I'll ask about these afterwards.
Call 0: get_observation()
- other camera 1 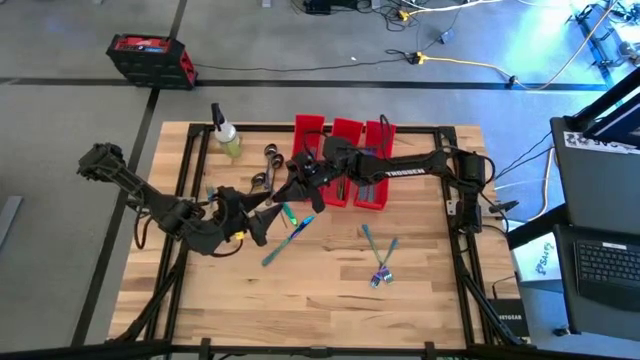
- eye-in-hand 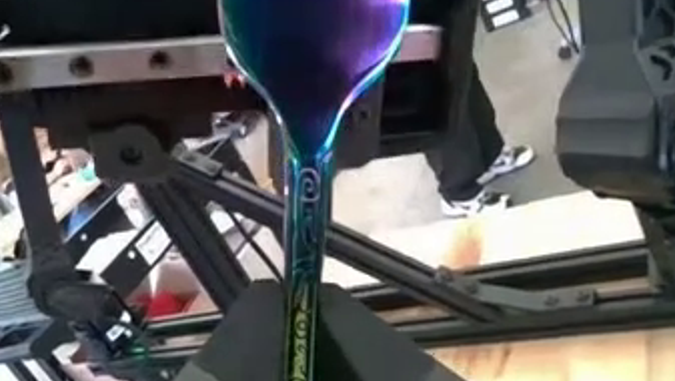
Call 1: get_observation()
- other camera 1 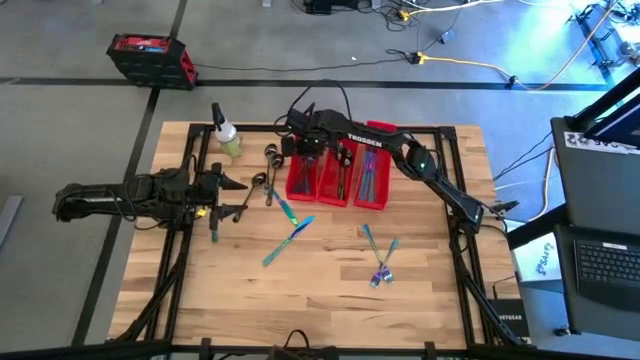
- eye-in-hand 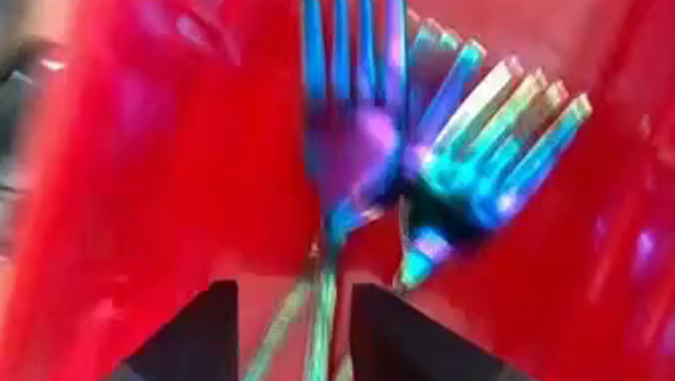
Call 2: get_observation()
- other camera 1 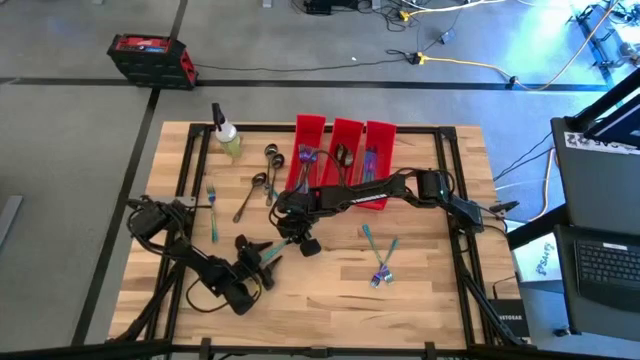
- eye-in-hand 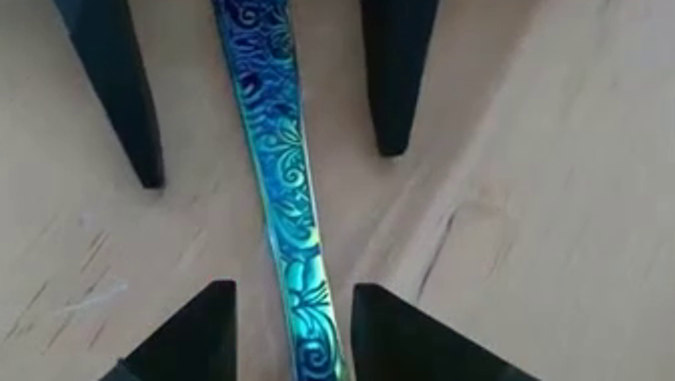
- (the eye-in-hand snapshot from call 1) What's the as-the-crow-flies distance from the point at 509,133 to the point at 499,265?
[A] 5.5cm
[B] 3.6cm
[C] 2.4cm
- [B] 3.6cm
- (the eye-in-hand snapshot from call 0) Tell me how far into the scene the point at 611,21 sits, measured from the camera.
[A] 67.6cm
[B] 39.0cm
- [B] 39.0cm
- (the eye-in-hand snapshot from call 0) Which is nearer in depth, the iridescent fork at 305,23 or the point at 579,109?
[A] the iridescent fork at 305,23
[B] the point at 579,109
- [A] the iridescent fork at 305,23
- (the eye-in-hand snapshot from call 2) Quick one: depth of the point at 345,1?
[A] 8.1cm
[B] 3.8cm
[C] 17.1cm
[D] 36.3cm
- [C] 17.1cm
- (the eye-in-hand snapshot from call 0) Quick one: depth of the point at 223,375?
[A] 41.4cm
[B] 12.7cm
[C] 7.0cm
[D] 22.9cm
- [C] 7.0cm
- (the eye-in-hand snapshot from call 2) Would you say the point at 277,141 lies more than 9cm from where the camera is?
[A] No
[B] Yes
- [B] Yes
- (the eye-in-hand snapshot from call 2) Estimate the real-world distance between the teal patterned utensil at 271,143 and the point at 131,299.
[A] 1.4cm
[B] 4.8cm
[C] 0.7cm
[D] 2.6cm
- [B] 4.8cm
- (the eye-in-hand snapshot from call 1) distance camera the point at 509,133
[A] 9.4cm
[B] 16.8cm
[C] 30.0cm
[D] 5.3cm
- [B] 16.8cm
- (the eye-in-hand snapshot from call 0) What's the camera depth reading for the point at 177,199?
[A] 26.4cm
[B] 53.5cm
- [B] 53.5cm
